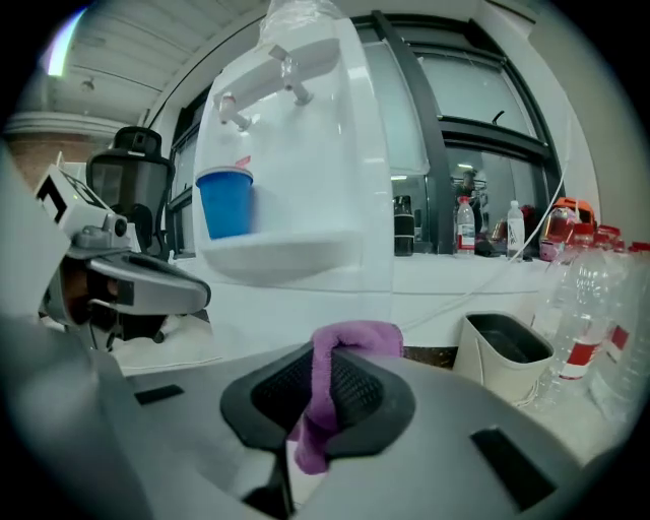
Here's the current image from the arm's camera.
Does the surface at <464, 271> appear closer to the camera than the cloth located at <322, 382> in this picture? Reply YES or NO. NO
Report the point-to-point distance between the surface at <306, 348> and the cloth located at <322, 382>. 3.0 cm
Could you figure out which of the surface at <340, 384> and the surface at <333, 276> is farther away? the surface at <333, 276>
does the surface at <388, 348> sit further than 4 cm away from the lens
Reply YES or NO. YES
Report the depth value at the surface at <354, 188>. 14.7 cm
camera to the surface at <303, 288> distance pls 15.4 cm
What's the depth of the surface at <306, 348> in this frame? 9.6 cm
